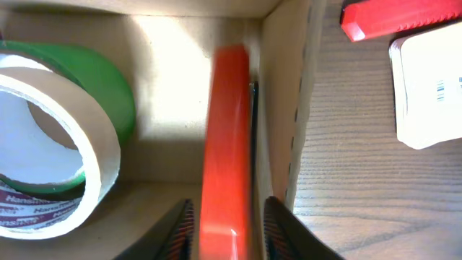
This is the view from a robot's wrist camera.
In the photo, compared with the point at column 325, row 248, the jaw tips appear higher.
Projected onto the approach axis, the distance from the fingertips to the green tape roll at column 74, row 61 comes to 0.059 metres.
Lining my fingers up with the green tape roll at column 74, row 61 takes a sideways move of 0.085 metres left.
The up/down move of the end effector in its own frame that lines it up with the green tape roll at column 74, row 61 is 0.052 metres up.
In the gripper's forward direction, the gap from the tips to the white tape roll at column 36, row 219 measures 0.023 metres.
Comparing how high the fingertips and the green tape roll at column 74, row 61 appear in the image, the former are lower.
